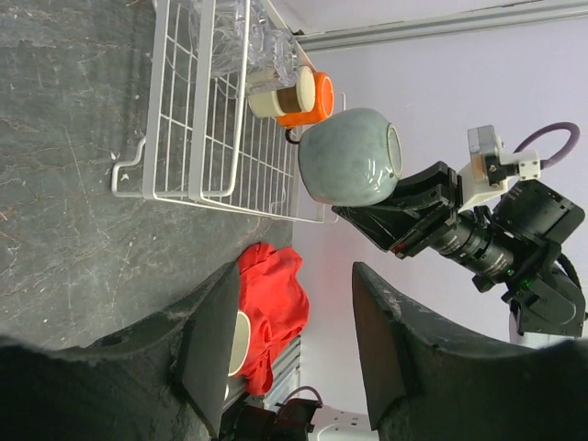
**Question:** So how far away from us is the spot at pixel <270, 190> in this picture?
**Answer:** Roughly 72.6 cm.

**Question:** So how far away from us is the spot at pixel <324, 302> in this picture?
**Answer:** Roughly 89.3 cm.

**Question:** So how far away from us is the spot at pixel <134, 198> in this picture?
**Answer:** Roughly 39.2 cm.

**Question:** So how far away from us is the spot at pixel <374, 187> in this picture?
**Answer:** Roughly 33.4 cm.

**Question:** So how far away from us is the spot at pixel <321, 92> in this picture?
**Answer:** Roughly 58.0 cm.

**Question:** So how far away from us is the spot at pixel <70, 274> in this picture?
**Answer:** Roughly 32.4 cm.

